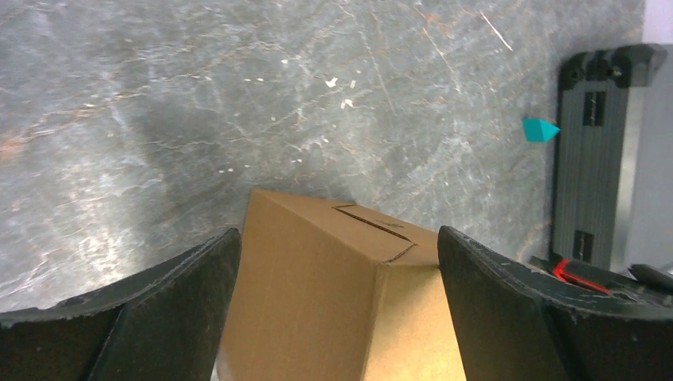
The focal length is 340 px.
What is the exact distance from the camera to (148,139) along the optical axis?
24.8 centimetres

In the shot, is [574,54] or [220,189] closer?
[220,189]

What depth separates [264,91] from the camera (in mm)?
284

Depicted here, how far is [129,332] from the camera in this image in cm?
7.1

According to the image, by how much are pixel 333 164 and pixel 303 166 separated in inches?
1.22

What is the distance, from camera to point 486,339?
100 mm

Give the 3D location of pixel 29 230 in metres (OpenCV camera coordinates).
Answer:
(-0.206, 0.026, 0.224)

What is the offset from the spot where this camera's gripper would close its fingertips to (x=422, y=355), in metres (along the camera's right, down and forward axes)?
(0.038, 0.054, 0.003)

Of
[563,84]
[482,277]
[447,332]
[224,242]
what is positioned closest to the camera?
[482,277]

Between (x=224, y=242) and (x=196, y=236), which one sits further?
(x=196, y=236)

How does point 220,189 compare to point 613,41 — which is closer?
point 220,189

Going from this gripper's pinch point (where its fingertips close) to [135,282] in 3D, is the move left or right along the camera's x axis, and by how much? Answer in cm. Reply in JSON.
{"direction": "left", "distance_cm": 5.2}

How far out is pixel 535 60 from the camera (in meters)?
0.446

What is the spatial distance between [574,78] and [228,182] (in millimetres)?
455

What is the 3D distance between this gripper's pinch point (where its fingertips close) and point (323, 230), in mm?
28

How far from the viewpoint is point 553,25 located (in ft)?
1.484

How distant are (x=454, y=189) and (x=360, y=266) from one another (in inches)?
11.72

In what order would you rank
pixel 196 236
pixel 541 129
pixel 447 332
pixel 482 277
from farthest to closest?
pixel 541 129
pixel 196 236
pixel 447 332
pixel 482 277

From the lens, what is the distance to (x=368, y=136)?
340 millimetres

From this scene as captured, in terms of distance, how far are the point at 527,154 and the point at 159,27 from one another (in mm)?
452

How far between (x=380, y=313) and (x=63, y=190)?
0.229 metres

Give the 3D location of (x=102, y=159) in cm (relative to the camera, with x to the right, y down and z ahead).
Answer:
(-16.7, -2.3, 23.7)

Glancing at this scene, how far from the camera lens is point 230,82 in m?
0.269

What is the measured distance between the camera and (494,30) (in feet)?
1.316

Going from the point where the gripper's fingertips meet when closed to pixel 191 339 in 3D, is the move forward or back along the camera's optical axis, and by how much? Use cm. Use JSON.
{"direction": "back", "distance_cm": 4.9}

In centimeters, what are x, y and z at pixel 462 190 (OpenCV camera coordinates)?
(14.6, -0.2, 41.7)

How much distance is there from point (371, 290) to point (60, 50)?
0.803 ft
